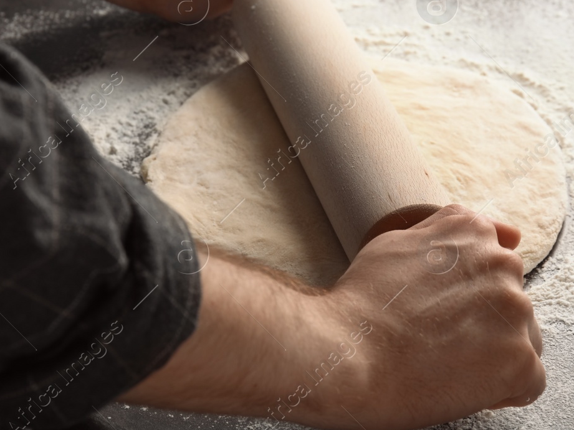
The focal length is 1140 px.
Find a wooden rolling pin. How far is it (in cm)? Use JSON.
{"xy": [333, 109], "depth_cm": 71.1}
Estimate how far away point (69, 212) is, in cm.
49.3
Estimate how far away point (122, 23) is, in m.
0.87
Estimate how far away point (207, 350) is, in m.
0.54
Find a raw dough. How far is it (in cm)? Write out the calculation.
Position in the image: (288, 203)
Opposite edges: (144, 177), (560, 155)
Apparent size = √((560 - 144)² + (177 - 155)²) = 417 px
Physical size ≈ 27.0 cm
Depth = focal length · physical size / apparent size = 1140 · 27.0 / 417 = 73.8 cm
